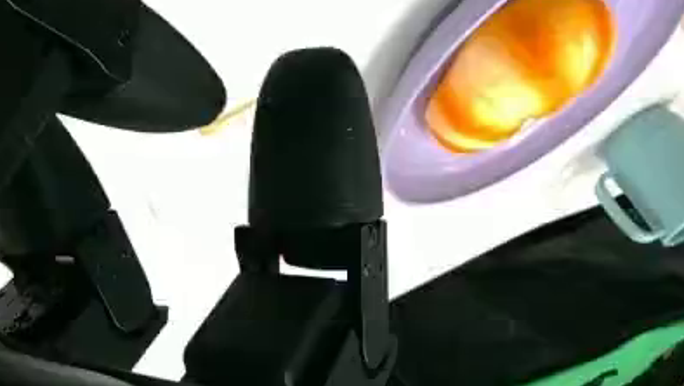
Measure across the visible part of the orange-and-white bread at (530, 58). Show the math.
Real size: about 10.3 cm
Opposite edges: (433, 136), (601, 2)
Size in the image = sqrt((601 - 433)^2 + (136 - 2)^2) = 215 px
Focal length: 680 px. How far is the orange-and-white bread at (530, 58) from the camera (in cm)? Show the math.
Distance from the camera = focal length * real size / size in the image = 680 * 10.3 / 215 = 32.6 cm
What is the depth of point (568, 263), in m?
1.02
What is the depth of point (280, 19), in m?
0.27
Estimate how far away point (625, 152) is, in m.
0.55
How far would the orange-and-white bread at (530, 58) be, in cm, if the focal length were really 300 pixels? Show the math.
Distance from the camera = focal length * real size / size in the image = 300 * 10.3 / 215 = 14.4 cm
